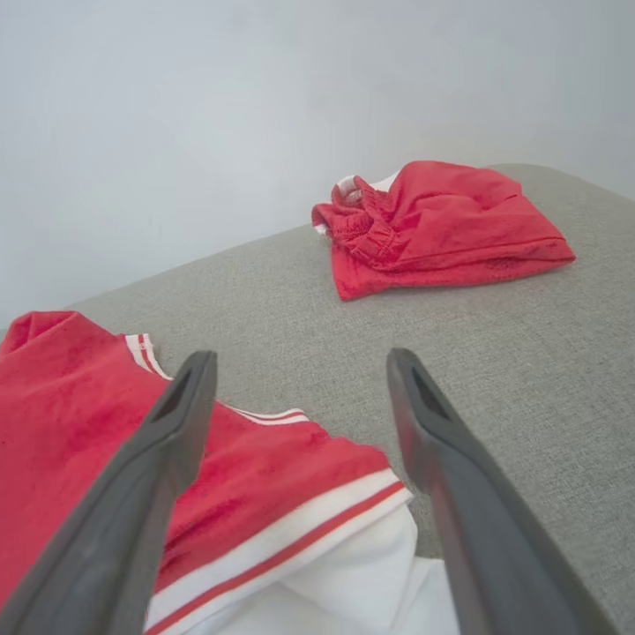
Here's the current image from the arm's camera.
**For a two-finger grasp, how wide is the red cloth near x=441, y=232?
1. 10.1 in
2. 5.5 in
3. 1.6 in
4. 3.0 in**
2

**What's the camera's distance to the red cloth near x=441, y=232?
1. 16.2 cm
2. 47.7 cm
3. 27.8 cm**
3

